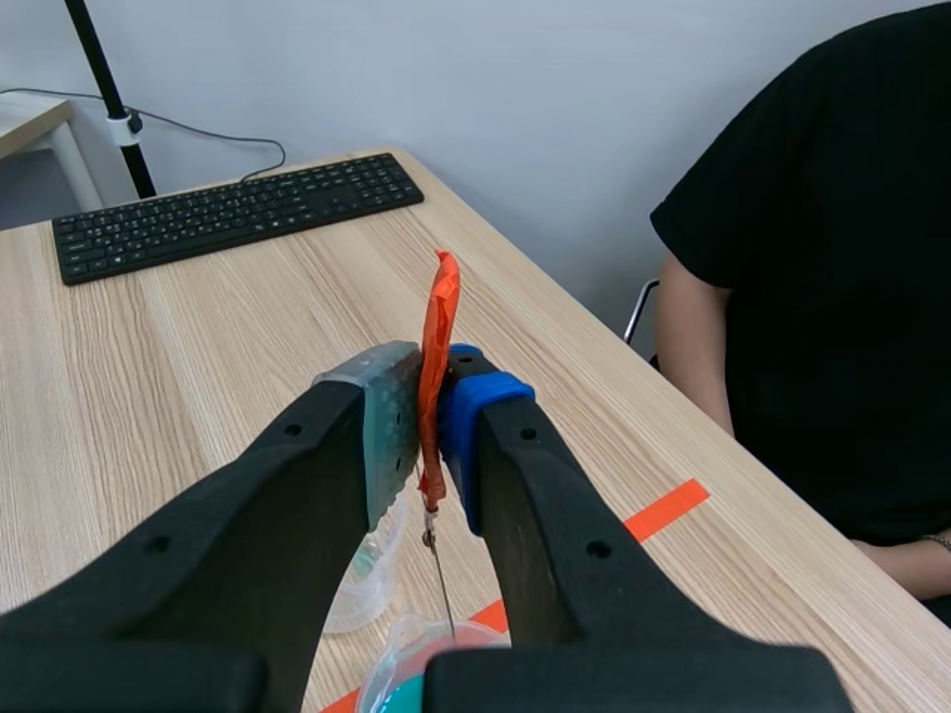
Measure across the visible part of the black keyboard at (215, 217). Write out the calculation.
Physical size: about 41.2 cm
Edge pixels: (58, 253), (407, 175)
Apparent size = sqrt((407 - 58)^2 + (253 - 175)^2) = 358 px
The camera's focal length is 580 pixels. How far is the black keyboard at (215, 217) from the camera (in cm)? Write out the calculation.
Depth = focal length * physical size / apparent size = 580 * 41.2 / 358 = 66.7 cm
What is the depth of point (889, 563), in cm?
56.9
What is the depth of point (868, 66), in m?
0.51
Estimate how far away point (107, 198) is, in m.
1.01
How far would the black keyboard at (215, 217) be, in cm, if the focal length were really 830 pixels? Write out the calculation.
Depth = focal length * physical size / apparent size = 830 * 41.2 / 358 = 95.5 cm
